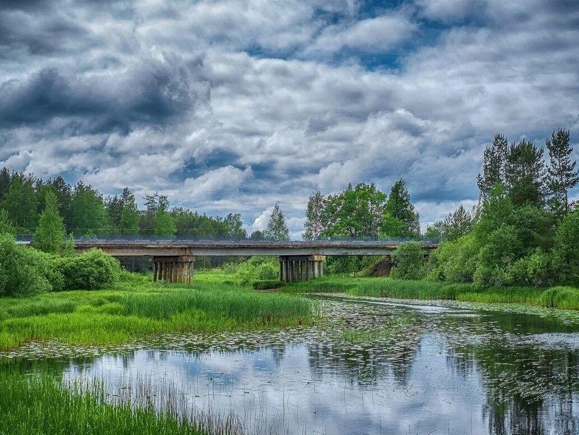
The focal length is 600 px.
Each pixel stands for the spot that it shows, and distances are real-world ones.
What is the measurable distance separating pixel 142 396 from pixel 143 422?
5.17 metres

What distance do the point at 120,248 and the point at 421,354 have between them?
6075cm

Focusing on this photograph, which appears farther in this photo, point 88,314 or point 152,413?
point 88,314

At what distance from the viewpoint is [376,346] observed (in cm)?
2683

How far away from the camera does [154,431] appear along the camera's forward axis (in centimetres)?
1141

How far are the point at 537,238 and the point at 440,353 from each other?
37637mm

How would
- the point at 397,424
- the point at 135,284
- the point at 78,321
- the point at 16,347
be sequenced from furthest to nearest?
1. the point at 135,284
2. the point at 78,321
3. the point at 16,347
4. the point at 397,424

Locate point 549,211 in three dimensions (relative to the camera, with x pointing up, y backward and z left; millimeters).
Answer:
(592, -63582, -27614)

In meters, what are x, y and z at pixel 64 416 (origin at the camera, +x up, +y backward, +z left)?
(-3.95, -11.97, 4.47)

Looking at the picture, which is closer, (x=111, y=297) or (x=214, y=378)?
(x=214, y=378)

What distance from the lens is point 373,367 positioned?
21827mm

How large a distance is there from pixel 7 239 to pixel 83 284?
1175cm

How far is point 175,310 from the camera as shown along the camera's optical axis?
34.4 meters

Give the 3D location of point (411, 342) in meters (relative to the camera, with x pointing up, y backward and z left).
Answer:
(-5.87, -28.13, -5.71)

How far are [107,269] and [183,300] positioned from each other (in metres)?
22.9

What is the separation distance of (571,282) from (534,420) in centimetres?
4177

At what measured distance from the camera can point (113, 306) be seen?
115ft

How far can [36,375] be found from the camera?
18.3 metres

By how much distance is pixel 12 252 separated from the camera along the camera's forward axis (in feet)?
135

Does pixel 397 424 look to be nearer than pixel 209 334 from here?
Yes

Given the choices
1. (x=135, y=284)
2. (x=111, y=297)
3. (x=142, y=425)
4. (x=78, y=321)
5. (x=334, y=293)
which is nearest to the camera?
(x=142, y=425)

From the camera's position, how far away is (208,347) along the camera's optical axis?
86.4ft

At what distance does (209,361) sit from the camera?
23.2 meters
